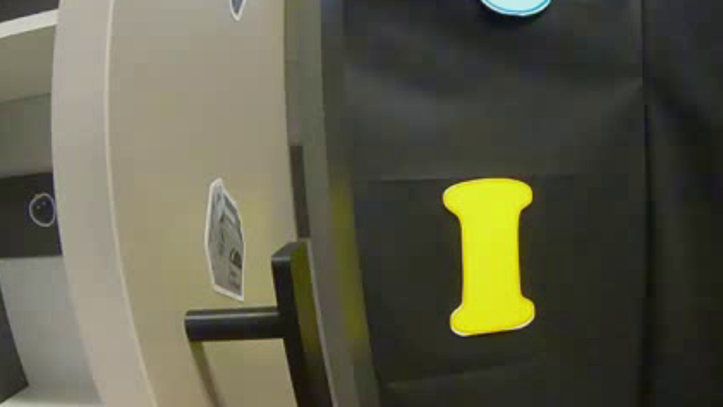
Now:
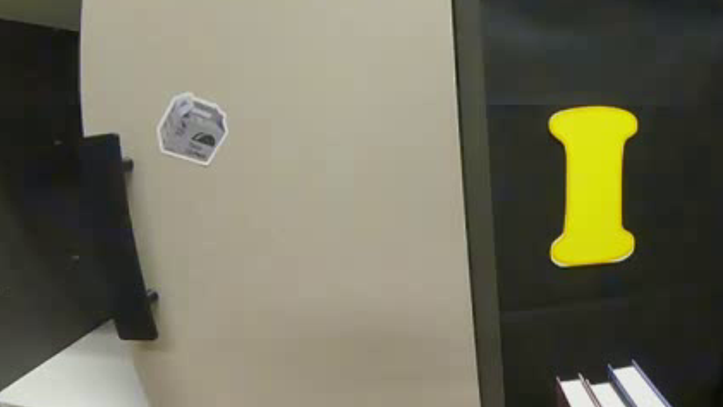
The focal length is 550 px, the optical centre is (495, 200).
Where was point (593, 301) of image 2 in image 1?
[491, 369]
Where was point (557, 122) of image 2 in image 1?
[451, 195]
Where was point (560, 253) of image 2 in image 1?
[460, 323]
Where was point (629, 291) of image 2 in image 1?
[529, 358]
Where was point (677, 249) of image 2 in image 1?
[578, 316]
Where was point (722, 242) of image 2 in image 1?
[623, 303]
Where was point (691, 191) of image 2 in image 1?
[588, 255]
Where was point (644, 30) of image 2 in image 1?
[537, 97]
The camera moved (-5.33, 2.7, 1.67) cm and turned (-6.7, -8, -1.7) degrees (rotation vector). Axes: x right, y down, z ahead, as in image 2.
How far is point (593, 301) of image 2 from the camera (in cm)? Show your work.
In image 1: (491, 369)
Lens distortion: too large to triangulate
Depth ≈ 103.2 cm
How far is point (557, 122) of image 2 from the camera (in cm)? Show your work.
In image 1: (451, 195)
Lens distortion: too large to triangulate
Depth ≈ 97.3 cm
